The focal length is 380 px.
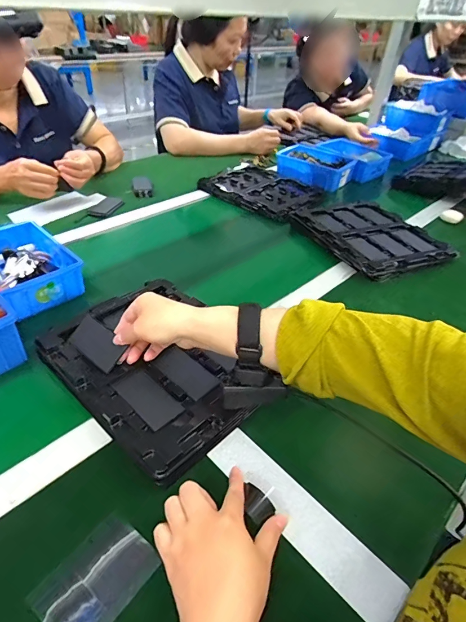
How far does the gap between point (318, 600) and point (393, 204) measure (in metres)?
1.069

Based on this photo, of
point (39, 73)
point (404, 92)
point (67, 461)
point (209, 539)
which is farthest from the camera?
point (404, 92)

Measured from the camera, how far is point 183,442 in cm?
39.5

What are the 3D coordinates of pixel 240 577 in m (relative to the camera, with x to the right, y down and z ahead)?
(0.006, 0.203, 0.285)

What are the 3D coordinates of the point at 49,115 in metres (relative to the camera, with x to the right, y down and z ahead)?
(-0.496, -0.525, 1.017)

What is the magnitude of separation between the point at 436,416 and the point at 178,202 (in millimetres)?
805

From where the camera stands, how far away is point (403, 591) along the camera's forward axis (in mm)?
330

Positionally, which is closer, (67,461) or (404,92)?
(67,461)

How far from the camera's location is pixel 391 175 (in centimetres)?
111.3

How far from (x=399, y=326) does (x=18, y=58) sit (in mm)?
990

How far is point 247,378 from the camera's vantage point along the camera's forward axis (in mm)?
389

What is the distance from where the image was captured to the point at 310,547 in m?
0.353

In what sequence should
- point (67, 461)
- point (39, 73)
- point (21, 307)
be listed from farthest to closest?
point (39, 73) → point (21, 307) → point (67, 461)

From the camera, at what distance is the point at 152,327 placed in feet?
1.346

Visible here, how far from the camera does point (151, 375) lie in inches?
18.38

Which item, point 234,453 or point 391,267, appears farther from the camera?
point 391,267

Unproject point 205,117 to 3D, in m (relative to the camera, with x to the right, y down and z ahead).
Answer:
(-0.093, -0.661, 1.303)

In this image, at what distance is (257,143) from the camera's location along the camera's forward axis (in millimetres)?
1233

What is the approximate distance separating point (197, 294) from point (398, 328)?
0.641 m

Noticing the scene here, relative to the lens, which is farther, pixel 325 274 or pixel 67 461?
pixel 325 274

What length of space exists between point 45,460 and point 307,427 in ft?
0.958

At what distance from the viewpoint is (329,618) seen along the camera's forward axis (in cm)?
32.3

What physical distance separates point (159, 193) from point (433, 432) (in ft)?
3.128
